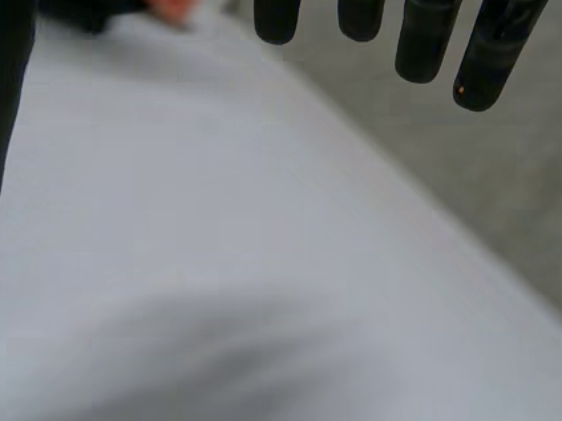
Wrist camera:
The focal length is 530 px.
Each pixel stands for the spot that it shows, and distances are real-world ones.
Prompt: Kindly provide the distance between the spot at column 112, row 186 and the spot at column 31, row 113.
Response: 8.2 cm

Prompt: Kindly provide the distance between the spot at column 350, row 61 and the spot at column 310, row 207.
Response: 37.9 cm

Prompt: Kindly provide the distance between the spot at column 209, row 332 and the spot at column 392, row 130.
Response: 51.4 cm

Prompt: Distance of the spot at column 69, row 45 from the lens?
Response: 46.2 cm

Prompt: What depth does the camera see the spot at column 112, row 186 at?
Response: 33.1 cm

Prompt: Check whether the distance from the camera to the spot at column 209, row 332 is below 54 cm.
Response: Yep

